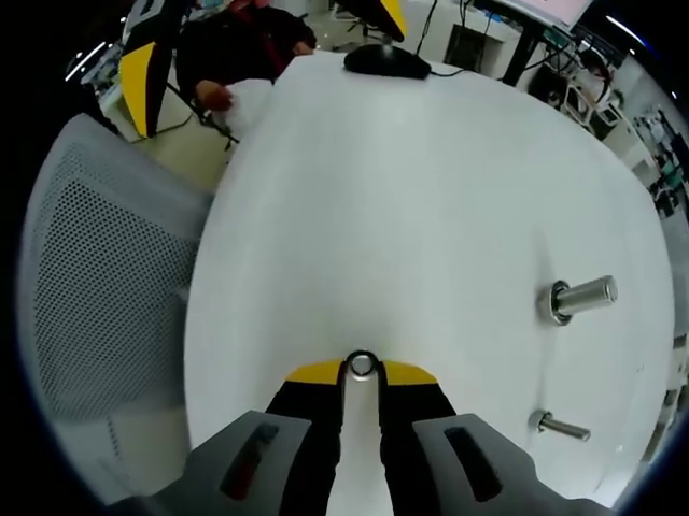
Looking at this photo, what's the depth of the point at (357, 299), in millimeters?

133 millimeters or so.

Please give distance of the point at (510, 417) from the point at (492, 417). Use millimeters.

approx 19 millimeters

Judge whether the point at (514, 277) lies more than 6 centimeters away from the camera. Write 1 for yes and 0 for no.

1

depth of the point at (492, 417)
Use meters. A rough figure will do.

The camera is 0.11 meters from the point at (492, 417).

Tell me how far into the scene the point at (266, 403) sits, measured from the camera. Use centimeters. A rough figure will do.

Estimated at 11 centimeters.

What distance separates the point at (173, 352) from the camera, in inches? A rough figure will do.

That's 5 inches.

